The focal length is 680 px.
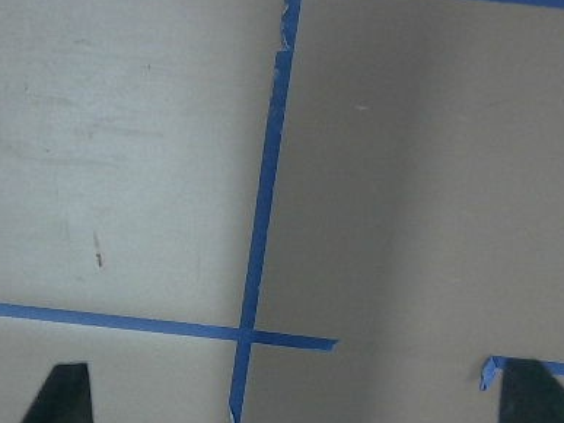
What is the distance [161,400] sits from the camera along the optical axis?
48.1 centimetres

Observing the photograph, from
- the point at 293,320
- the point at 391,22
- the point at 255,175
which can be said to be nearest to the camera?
the point at 391,22

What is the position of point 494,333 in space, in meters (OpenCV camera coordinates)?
(0.144, 0.083, 0.470)

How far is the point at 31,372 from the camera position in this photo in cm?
46.9

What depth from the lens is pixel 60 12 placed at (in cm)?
38.6

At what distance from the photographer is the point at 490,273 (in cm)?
45.5

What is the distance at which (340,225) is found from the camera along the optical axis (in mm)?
438

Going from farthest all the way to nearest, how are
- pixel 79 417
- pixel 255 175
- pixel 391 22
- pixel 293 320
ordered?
1. pixel 293 320
2. pixel 255 175
3. pixel 391 22
4. pixel 79 417

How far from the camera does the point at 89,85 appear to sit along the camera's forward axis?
1.315ft

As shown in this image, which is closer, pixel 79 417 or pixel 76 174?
pixel 79 417

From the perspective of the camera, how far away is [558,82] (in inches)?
16.23

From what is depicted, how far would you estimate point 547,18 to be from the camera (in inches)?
15.70

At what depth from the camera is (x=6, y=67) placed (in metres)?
0.395

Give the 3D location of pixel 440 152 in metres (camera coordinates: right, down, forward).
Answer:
(0.097, -0.036, 0.424)

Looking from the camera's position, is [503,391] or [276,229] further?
[276,229]

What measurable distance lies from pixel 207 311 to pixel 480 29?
0.801 feet

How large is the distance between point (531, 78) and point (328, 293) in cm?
18.2

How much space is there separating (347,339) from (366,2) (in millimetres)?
220

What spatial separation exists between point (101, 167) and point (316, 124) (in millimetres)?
136

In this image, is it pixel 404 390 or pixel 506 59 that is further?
pixel 404 390

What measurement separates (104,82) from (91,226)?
0.093 metres

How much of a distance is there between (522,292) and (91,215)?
287mm

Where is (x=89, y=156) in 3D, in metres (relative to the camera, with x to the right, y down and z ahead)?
(-0.119, -0.034, 0.415)
